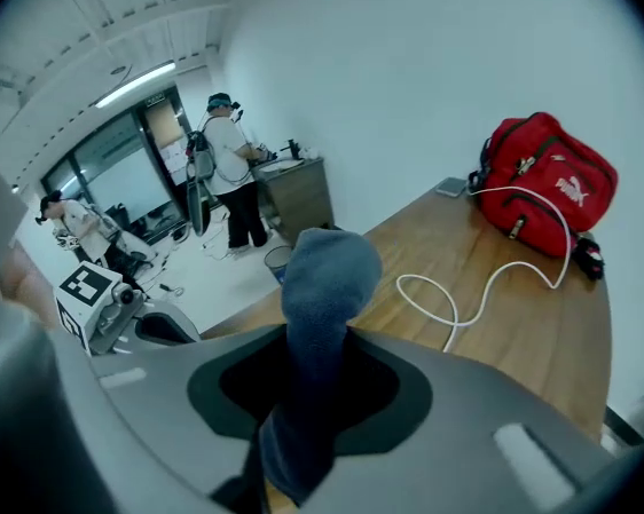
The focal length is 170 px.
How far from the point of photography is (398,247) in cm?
36.6

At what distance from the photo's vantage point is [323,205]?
55.97 inches

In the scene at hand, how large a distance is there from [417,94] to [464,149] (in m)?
0.283

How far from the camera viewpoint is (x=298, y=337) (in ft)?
0.279

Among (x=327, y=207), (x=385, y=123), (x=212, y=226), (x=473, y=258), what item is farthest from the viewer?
(x=212, y=226)

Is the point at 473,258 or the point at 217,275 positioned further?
the point at 217,275

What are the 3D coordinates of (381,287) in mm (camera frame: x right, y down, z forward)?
(105, 56, 302)

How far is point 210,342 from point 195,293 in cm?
188.7

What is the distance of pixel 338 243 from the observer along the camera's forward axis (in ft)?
0.340

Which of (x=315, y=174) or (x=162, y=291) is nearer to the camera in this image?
(x=315, y=174)

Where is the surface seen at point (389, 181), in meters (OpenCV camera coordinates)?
(0.368, -0.406, 0.859)

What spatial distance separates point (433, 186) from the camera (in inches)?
26.14

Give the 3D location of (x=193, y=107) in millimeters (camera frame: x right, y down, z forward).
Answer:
(-2244, -2584, 1917)

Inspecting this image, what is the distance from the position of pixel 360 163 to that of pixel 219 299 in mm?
1549

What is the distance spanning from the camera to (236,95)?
67.17 inches

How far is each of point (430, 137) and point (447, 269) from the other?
1.971 feet

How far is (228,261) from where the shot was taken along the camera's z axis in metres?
1.746

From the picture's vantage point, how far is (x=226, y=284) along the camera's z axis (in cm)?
150.4

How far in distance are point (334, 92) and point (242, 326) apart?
3.892ft

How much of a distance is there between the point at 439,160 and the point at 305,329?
2.686 feet

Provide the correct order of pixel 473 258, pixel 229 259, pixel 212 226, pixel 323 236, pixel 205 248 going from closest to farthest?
pixel 323 236 < pixel 473 258 < pixel 229 259 < pixel 205 248 < pixel 212 226

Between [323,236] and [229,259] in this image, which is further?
[229,259]

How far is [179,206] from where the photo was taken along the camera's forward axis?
2699 millimetres
